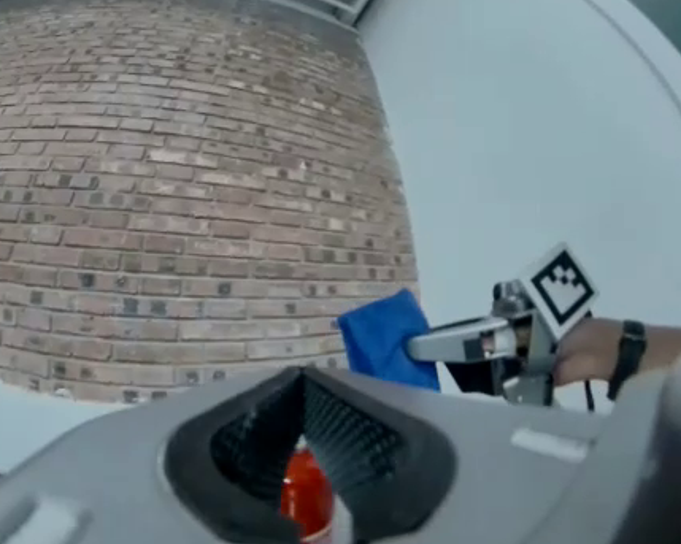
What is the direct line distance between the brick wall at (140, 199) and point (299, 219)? 38.2 centimetres
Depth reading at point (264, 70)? 57.0 centimetres
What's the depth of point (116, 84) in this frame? 35.2 centimetres
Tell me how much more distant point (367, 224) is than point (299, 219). 10.2 centimetres
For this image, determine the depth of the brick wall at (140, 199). 39.5 centimetres
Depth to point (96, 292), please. 34.0 centimetres
